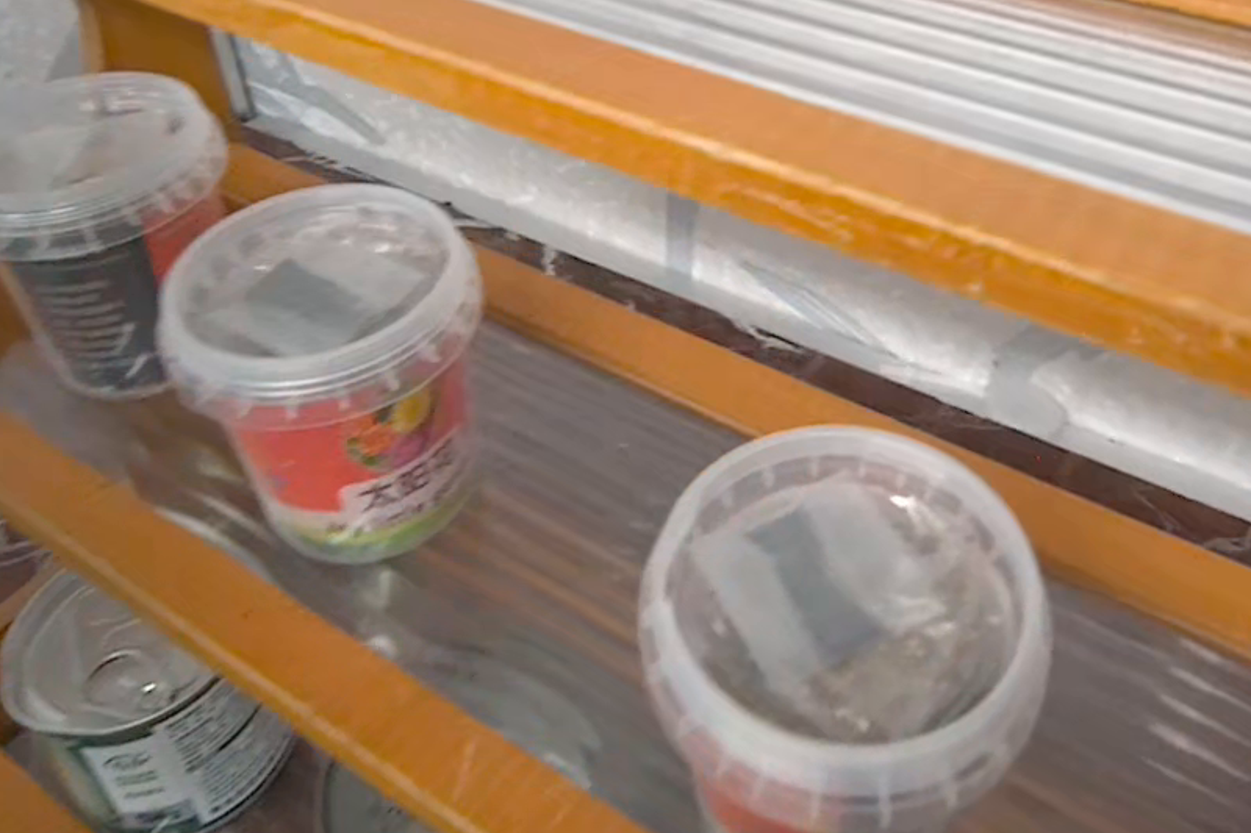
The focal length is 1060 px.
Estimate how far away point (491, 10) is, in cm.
17.3
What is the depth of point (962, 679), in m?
0.169
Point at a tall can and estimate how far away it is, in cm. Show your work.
Position in the image: (158, 746)
Opposite edges: (4, 642), (239, 810)
Span in pixels = sqrt((239 - 4)^2 + (810 - 642)^2) = 289 px
Real span: about 8.9 cm
Depth = focal length * real span / span in pixels = 1060 * 8.9 / 289 = 32.6 cm
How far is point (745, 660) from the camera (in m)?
0.174
